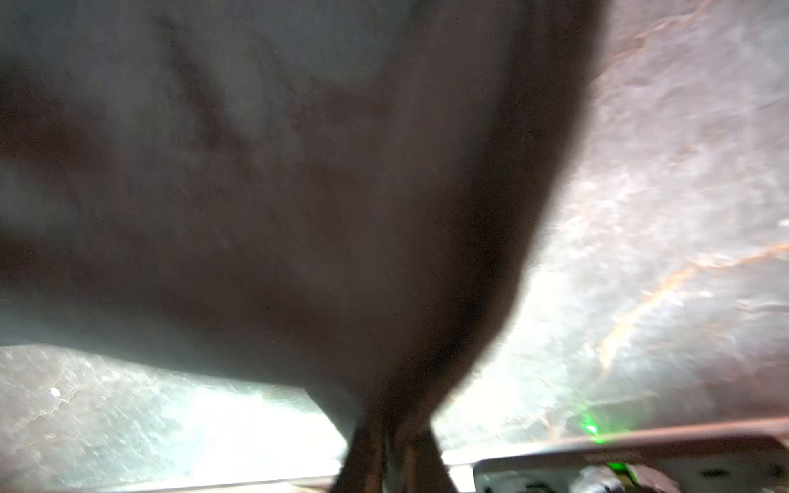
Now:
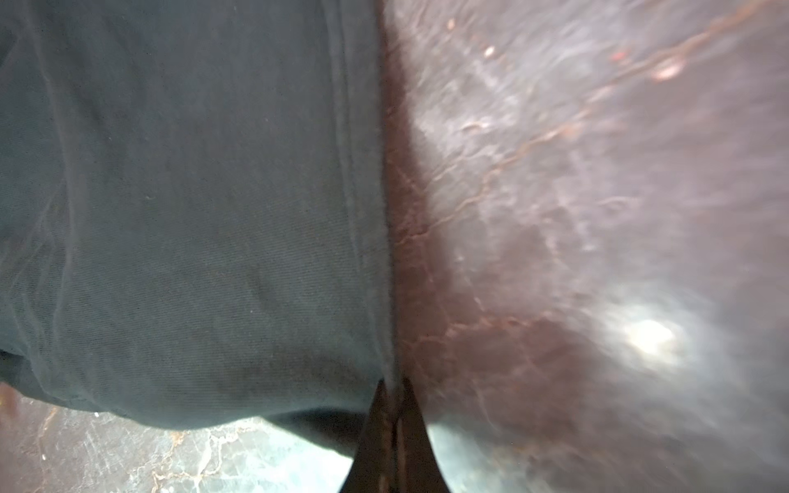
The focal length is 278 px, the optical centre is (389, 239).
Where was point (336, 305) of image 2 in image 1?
[357, 220]
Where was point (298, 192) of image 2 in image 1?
[340, 148]
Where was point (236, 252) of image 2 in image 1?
[287, 182]
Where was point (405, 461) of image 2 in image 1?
on the gripper
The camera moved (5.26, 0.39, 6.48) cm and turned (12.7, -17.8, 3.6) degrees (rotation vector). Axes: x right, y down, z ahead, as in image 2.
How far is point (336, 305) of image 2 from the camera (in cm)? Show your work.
In image 1: (357, 220)
Lens distortion: small
Corrected for the turn = (357, 220) rotated by (-12.7, 17.8, -3.6) degrees = (445, 282)
Disparity in x = 445 - 336 = 109 px
Pixels from centre = 445 - 389 = 56 px
Depth = (focal length × move right - pixels from centre × move ahead) / disparity = (278 × 5.26 - 56 × 6.48) / 109 = (1462.28 - 362.88) / 109 = 1099.4 / 109 = 10.1 cm
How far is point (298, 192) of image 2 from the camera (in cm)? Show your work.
In image 1: (340, 148)
Lens distortion: small
Corrected for the turn = (340, 148) rotated by (-12.7, 17.8, -3.6) degrees = (424, 214)
Disparity in x = 424 - 298 = 126 px
Pixels from centre = 424 - 389 = 35 px
Depth = (focal length × move right - pixels from centre × move ahead) / disparity = (278 × 5.26 - 35 × 6.48) / 126 = (1462.28 - 226.8) / 126 = 1235.48 / 126 = 9.8 cm
